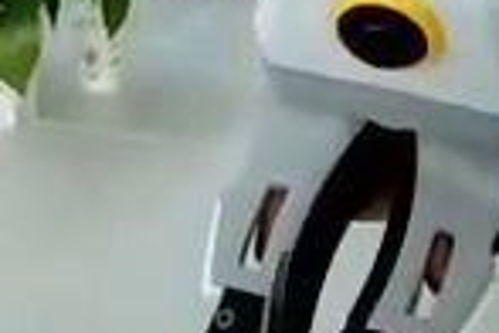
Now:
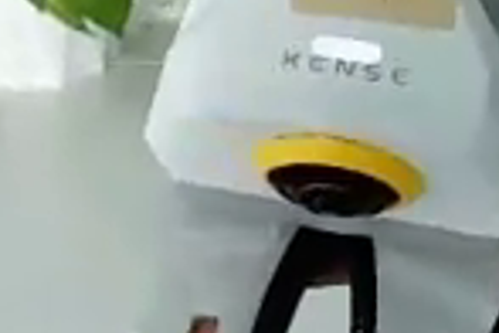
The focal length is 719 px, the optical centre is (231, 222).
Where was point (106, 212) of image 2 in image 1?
out of view
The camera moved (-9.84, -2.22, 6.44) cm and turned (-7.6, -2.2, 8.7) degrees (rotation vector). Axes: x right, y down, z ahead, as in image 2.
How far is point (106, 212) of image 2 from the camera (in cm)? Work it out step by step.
Same point in image 1: out of view, so can't triangulate
Estimated depth ≈ 43.0 cm
